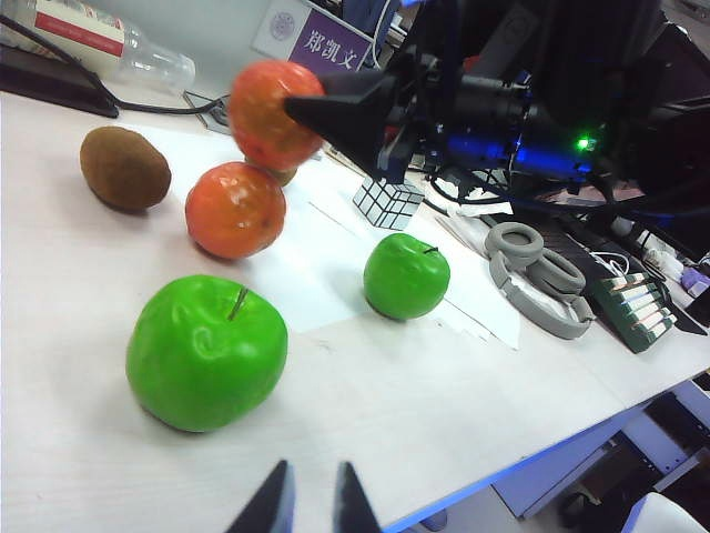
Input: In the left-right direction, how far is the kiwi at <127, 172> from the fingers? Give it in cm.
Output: 16.8 to the left
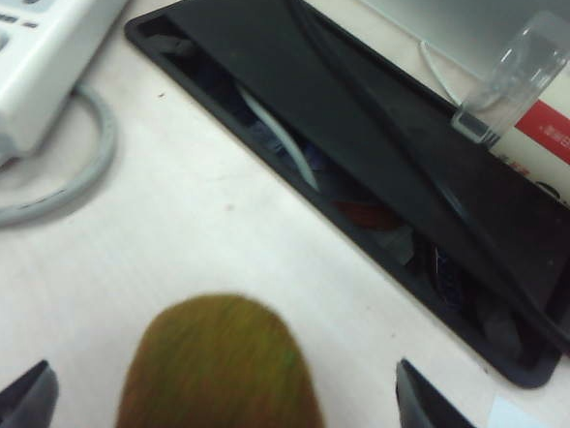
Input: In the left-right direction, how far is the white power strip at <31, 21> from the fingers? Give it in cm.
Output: 9.2 to the left
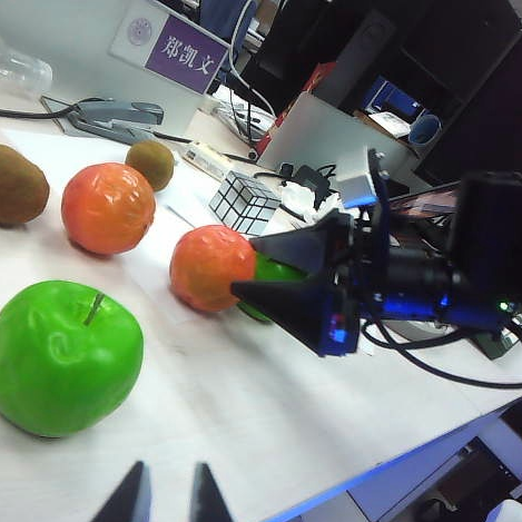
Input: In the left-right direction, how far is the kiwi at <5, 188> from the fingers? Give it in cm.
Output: 15.3 to the left
